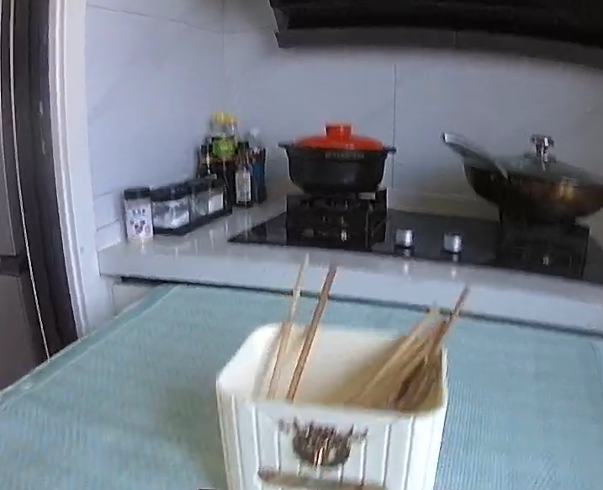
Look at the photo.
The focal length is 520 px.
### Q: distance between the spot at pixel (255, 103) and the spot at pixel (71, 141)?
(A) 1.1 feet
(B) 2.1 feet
B

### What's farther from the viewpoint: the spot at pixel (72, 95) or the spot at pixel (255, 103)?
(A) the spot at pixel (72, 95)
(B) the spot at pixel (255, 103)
B

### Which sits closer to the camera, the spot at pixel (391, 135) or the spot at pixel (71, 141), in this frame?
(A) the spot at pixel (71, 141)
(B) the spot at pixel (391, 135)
A

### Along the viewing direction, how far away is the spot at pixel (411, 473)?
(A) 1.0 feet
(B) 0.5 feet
A

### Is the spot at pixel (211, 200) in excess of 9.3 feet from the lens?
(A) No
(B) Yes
A

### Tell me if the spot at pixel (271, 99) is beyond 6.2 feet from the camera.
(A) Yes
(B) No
B

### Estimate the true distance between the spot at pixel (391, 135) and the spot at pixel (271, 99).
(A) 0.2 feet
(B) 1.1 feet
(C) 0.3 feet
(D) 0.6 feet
B

